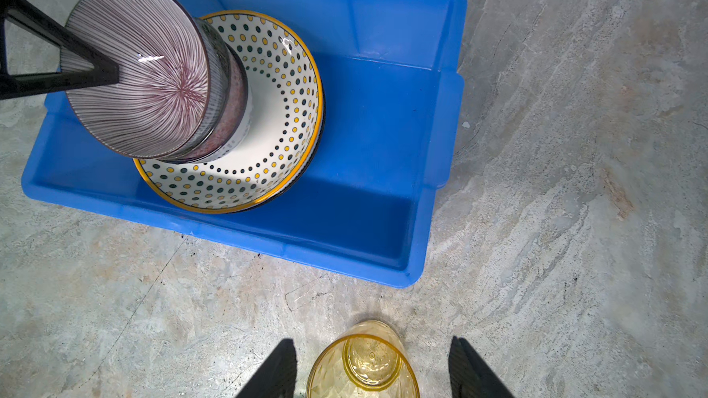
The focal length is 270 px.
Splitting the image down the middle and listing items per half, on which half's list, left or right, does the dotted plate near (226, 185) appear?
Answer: left
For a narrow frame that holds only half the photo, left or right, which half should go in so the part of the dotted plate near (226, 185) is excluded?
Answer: right
